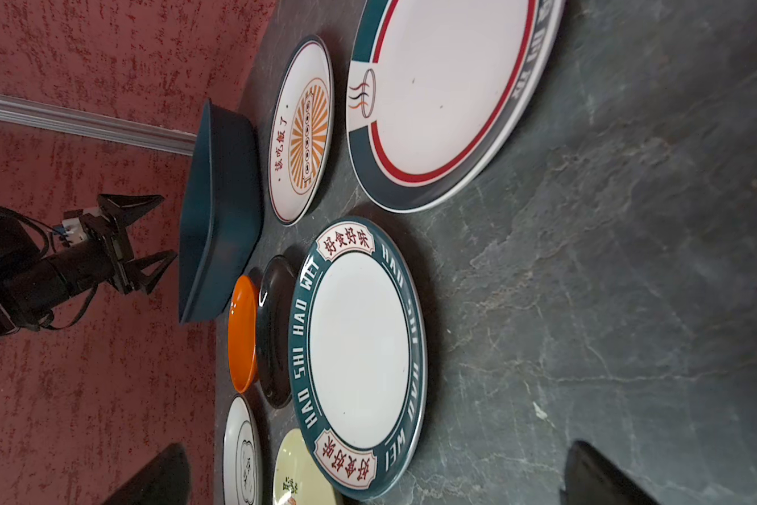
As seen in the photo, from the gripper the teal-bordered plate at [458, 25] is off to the right.
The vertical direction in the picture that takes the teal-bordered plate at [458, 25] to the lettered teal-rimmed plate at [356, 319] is down.
